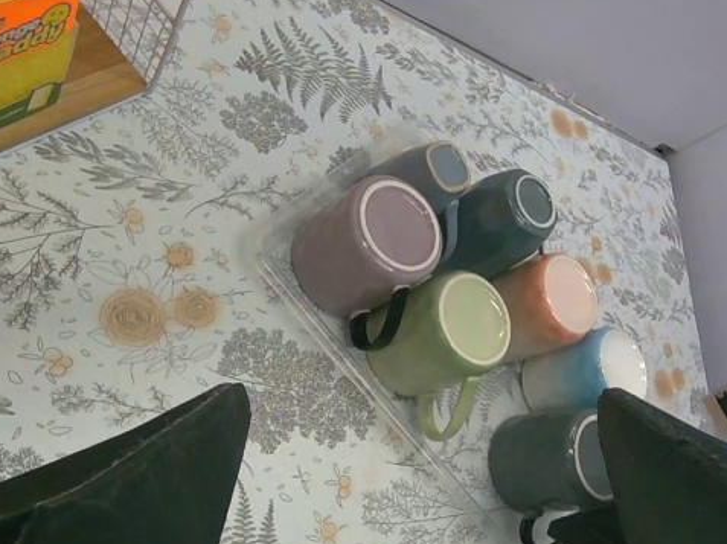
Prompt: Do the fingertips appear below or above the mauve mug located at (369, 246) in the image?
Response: The fingertips appear below the mauve mug located at (369, 246) in the image.

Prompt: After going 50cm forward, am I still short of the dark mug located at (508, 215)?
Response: no

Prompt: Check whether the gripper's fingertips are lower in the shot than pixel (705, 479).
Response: No.

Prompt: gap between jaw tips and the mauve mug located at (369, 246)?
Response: My estimate: 27.2cm.

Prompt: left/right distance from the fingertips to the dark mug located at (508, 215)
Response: About 6.4cm to the right.

